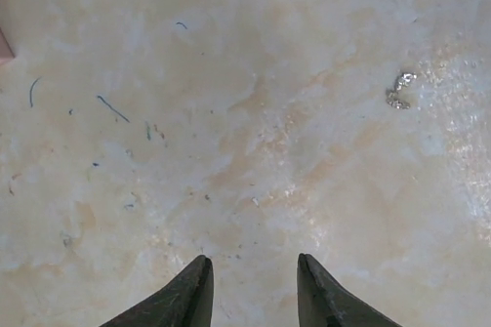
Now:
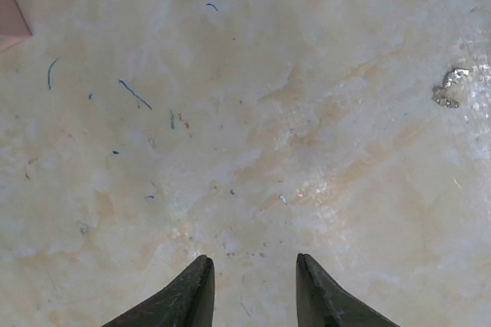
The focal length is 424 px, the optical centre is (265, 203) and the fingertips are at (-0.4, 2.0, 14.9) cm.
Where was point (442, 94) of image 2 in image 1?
[394, 97]
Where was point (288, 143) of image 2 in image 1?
[257, 149]
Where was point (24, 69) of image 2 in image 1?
[8, 89]
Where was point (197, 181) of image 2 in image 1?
[174, 188]
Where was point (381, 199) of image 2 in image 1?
[346, 197]
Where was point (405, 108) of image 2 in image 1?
[362, 111]
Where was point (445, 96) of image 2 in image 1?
[397, 98]
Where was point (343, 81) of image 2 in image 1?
[304, 89]
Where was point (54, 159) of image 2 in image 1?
[37, 173]
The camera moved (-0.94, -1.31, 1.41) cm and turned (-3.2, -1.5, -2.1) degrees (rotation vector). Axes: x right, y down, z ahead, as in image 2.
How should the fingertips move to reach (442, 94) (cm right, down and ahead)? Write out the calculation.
Same point in image 1: (394, 97)
Lens distortion: small
With the camera's turn undone = (394, 97) rotated by (3.2, 1.5, 2.1) degrees = (413, 76)
Disparity in x = 413 - 442 = -29 px
Pixels from centre = 413 - 265 = 148 px
Depth = (focal length * move right - pixels from centre * move ahead) / disparity = (424 * (-0.94) - 148 * 1.41) / (-29) = (-398.56 - 208.68) / (-29) = -607.24 / (-29) = 20.9 cm
Right of the camera = (x - centre x) * depth / focal length = (442 - 265) * 20.9 / 424 = 8.7 cm
Down from the camera = (y - centre y) * depth / focal length = (94 - 203) * 20.9 / 424 = -5.4 cm
From the fingertips = (right, down, depth) - fingertips = (8.7, -5.4, 20.9) - (-0.4, 2.0, 14.9) = (9.1, -7.4, 6.0) cm
Between the fingers? no
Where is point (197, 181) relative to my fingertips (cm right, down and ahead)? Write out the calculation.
Same point in image 1: (174, 188)
Lens distortion: small
With the camera's turn undone = (174, 188) rotated by (3.2, 1.5, 2.1) degrees = (186, 161)
Disparity in y = 161 - 181 = -20 px
Pixels from centre = 161 - 203 = -42 px
Depth = (focal length * move down - pixels from centre * move ahead) / disparity = (424 * (-1.31) - (-42) * 1.41) / (-20) = (-555.44 - (-59.22)) / (-20) = -496.22 / (-20) = 24.8 cm
Right of the camera = (x - centre x) * depth / focal length = (197 - 265) * 24.8 / 424 = -4.0 cm
Down from the camera = (y - centre y) * depth / focal length = (181 - 203) * 24.8 / 424 = -1.3 cm
From the fingertips = (right, down, depth) - fingertips = (-4.0, -1.3, 24.8) - (-0.4, 2.0, 14.9) = (-3.6, -3.3, 9.9) cm
Between the fingers? no
